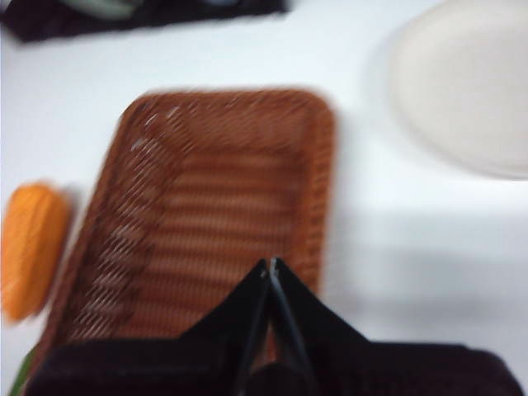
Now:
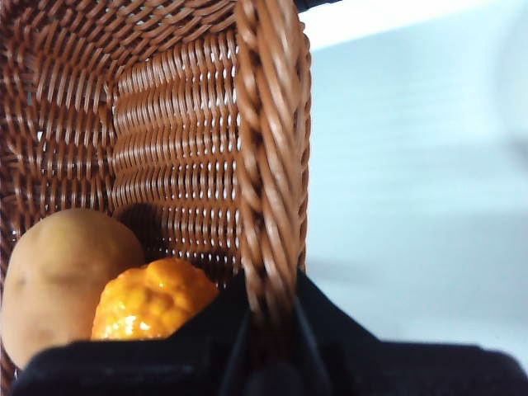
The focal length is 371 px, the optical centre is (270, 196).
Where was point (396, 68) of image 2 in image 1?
[302, 68]
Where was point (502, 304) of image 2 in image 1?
[362, 228]
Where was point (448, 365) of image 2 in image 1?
on the gripper
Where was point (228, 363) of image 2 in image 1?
on the gripper
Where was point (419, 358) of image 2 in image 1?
on the gripper
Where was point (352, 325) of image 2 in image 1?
on the gripper
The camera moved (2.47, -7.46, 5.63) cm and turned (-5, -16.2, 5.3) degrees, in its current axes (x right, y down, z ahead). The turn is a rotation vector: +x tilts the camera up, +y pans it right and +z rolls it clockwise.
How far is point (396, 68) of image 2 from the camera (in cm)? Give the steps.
In image 1: (302, 68)
Lens distortion: small
Without the rotation = (302, 68) rotated by (5, 16.2, -5.3) degrees = (401, 13)
Shift in y = 13 - 68 = -55 px
Pixels from centre = 13 - 196 = -183 px
Depth = (focal length * move down - pixels from centre * move ahead) / shift = (371 * (-7.46) - (-183) * 5.63) / (-55) = (-2767.66 - (-1030.29)) / (-55) = -1737.37 / (-55) = 31.6 cm
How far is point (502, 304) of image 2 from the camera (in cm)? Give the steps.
In image 1: (362, 228)
Lens distortion: small
Without the rotation = (362, 228) rotated by (5, 16.2, -5.3) degrees = (486, 182)
Shift in y = 182 - 304 = -122 px
Pixels from centre = 182 - 196 = -14 px
Depth = (focal length * move down - pixels from centre * move ahead) / shift = (371 * (-7.46) - (-14) * 5.63) / (-122) = (-2767.66 - (-78.82)) / (-122) = -2688.84 / (-122) = 22.0 cm
